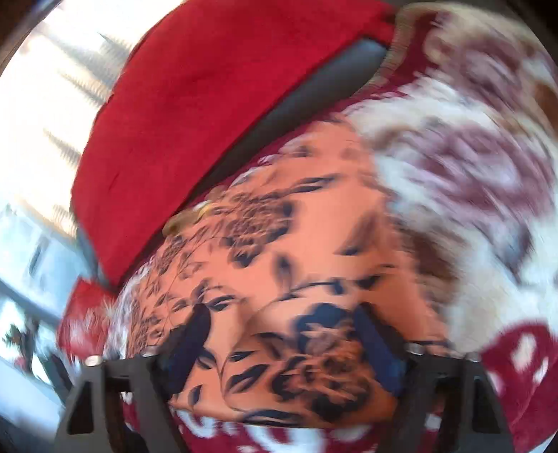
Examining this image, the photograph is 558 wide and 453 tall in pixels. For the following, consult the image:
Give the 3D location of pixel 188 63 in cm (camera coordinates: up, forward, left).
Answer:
(37.4, 36.7, 20.2)

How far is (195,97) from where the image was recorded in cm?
39.8

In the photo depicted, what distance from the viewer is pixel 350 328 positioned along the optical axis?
0.103 metres

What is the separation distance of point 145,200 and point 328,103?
0.511m

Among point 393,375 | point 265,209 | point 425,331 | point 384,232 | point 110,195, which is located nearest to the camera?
point 393,375

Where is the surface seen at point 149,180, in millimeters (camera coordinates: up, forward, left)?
(128, 502, 338)

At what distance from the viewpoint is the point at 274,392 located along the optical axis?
0.101 m

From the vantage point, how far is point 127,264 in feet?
2.092

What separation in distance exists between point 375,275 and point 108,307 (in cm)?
87.3

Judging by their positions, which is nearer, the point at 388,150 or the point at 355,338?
the point at 355,338

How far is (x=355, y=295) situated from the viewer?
0.370 feet

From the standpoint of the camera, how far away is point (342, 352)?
97mm

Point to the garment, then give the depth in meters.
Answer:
(295, 251), 0.153 meters

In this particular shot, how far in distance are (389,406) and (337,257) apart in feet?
0.302

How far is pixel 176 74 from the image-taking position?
0.382 metres

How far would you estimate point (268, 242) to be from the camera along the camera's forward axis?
0.574 feet

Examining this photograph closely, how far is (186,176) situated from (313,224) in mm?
411

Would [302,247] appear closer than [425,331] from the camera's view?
No
